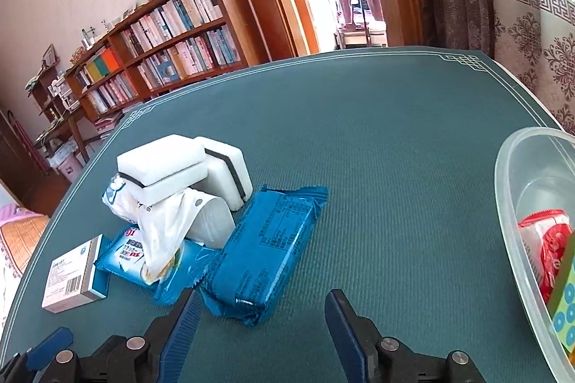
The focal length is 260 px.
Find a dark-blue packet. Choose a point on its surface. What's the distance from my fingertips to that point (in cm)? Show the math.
Where the fingertips would meet: at (263, 296), depth ≈ 12.9 cm
Dark-blue packet: at (267, 247), depth ≈ 14.8 cm
Ahead = object depth - fingertip depth = 14.8 - 12.9 = 1.9 cm
Right of the fingertips ≈ 0.2 cm
Down from the fingertips ≈ -2.3 cm
Straight-line distance = √(ahead² + right² + down²) = √(1.9² + 0.2² + (-2.3)²) = 3.0 cm
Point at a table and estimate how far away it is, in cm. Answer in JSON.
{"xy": [386, 130], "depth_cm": 20.7}
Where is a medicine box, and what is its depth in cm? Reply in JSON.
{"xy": [72, 277], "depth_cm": 20.1}
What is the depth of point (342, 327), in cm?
8.8
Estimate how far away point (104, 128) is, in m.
1.751
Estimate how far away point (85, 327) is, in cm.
18.4
